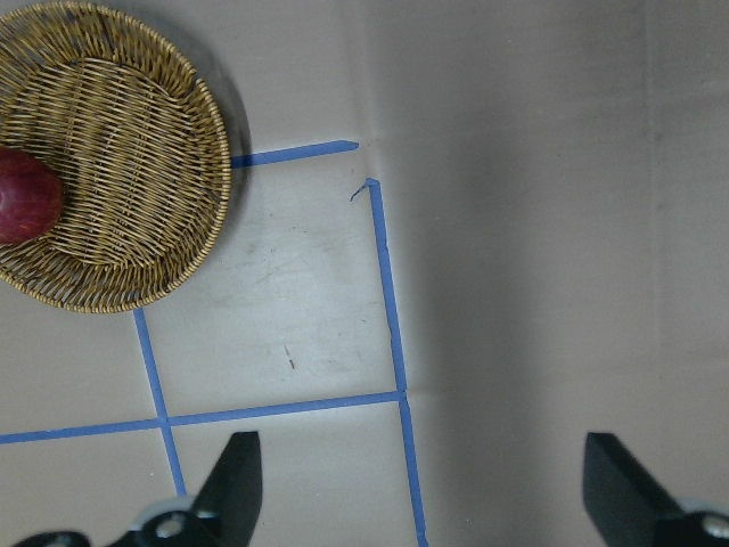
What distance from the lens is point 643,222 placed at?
46.2cm

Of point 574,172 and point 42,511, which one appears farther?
point 42,511

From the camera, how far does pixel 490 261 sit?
1.554ft

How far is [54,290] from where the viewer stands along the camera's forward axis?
468 millimetres

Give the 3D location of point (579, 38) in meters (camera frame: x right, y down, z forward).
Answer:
(0.173, -0.194, 0.435)

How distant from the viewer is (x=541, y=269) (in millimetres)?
473

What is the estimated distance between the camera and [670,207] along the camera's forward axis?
18.05 inches

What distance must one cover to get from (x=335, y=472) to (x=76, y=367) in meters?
0.272

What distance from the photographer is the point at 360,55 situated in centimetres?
44.4

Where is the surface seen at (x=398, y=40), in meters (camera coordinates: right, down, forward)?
(0.024, -0.194, 0.441)

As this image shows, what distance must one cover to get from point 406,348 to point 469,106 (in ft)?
0.730

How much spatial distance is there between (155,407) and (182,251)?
16.3cm

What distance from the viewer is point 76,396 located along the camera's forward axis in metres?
0.516

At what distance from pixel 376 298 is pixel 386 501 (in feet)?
0.687

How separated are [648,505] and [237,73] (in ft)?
1.443

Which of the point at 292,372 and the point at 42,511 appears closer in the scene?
the point at 292,372

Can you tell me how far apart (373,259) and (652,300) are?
10.01 inches

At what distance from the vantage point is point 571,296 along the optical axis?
18.77 inches

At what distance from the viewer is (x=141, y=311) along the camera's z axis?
19.52 inches

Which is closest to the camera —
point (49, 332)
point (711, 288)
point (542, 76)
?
point (542, 76)

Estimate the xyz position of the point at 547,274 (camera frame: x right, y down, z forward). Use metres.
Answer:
(0.160, 0.001, 0.474)

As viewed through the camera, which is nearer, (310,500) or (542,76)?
(542,76)

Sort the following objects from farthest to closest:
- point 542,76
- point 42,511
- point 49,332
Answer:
point 42,511 → point 49,332 → point 542,76
